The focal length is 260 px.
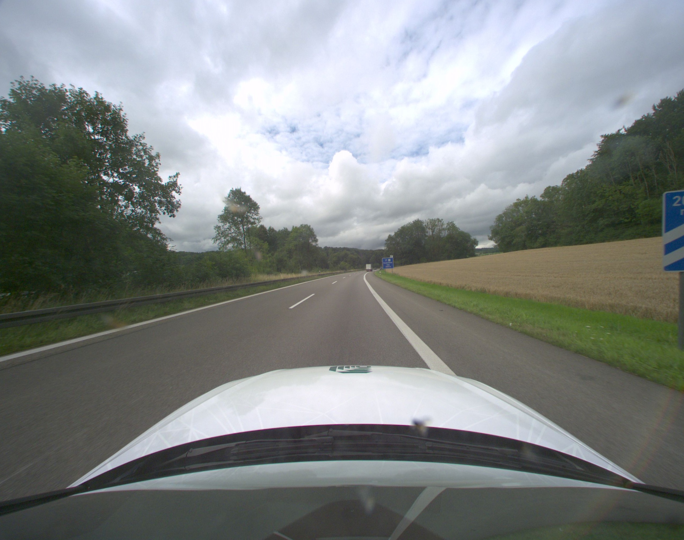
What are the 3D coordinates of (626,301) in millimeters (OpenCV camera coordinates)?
(11180, 1296, 10231)

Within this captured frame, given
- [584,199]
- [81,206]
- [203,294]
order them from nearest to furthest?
[81,206], [203,294], [584,199]

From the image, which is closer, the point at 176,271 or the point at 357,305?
the point at 357,305

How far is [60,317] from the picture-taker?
20.5 feet

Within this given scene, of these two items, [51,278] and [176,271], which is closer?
[51,278]

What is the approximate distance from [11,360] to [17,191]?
576 cm

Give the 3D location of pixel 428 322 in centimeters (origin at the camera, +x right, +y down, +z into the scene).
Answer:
(233, 152, 726)

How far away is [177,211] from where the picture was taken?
65.7 ft

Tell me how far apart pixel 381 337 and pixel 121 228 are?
36.3 feet

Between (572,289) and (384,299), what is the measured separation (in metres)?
10.9

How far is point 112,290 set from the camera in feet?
41.8

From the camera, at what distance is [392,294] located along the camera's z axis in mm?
15527

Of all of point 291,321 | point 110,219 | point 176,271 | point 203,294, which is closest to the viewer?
point 291,321

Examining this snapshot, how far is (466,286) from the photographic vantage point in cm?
2402

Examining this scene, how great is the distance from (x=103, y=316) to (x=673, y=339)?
564 inches

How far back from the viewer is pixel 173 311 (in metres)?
9.80

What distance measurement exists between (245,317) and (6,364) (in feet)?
15.9

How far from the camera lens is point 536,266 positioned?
102 ft

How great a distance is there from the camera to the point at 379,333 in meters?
6.13

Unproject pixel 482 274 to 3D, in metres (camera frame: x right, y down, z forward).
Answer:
(17.37, 0.73, 32.82)

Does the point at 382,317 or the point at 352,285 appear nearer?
the point at 382,317

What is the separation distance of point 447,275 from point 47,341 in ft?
129

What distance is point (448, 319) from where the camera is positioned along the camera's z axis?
763 centimetres
